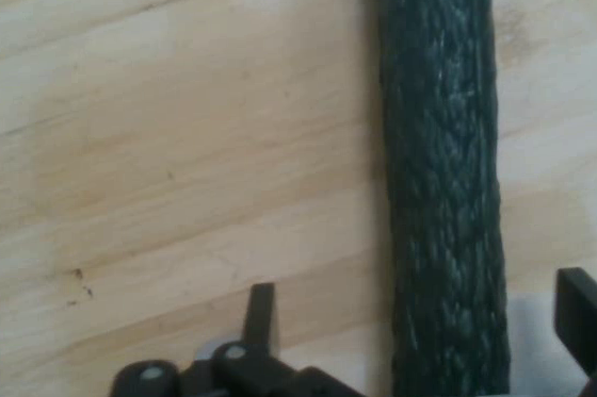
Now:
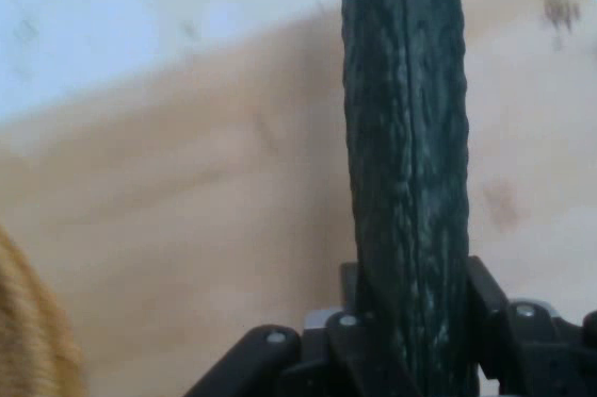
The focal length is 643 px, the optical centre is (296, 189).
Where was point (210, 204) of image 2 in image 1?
[138, 40]
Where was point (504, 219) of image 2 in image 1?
[512, 52]
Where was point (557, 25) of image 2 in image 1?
out of view
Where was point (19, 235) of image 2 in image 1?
out of view
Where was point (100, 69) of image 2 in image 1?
out of view
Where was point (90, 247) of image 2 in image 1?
out of view
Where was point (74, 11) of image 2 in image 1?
out of view
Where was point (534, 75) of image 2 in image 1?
out of view
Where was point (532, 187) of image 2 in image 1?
[550, 11]
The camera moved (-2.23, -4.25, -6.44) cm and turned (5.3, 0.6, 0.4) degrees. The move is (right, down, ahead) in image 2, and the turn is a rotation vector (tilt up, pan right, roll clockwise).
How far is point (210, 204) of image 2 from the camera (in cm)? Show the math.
Same point in image 1: (138, 40)
Lens distortion: small
Corrected for the turn = (138, 40) rotated by (-5.3, -0.6, -0.4) degrees = (133, 102)
Shift in y = 102 − 204 = -102 px
Pixels from centre = 102 − 189 = -87 px
Depth = (focal length × move down − pixels from centre × move ahead) / shift = (643 × (-4.25) − (-87) × (-6.44)) / (-102) = (-2732.75 − 560.28) / (-102) = -3293.03 / (-102) = 32.3 cm
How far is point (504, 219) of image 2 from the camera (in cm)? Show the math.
Same point in image 1: (512, 52)
Lens distortion: small
Corrected for the turn = (512, 52) rotated by (-5.3, -0.6, -0.4) degrees = (501, 112)
Shift in y = 112 − 219 = -107 px
Pixels from centre = 112 − 189 = -77 px
Depth = (focal length × move down − pixels from centre × move ahead) / shift = (643 × (-4.25) − (-77) × (-6.44)) / (-107) = (-2732.75 − 495.88) / (-107) = -3228.63 / (-107) = 30.2 cm
